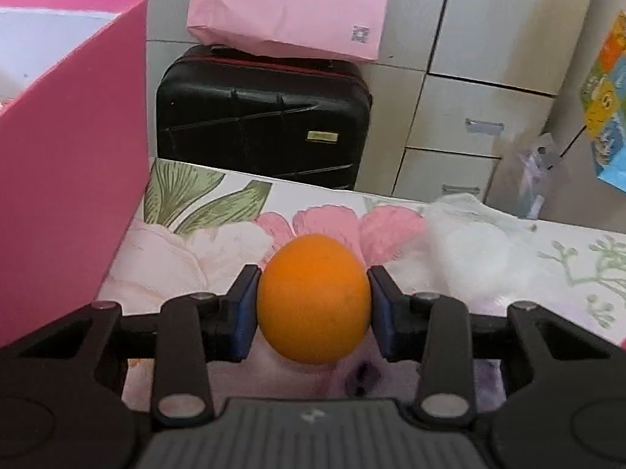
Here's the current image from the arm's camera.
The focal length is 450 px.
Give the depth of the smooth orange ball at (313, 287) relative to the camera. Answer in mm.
128mm
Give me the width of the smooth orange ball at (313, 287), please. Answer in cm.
3.4cm
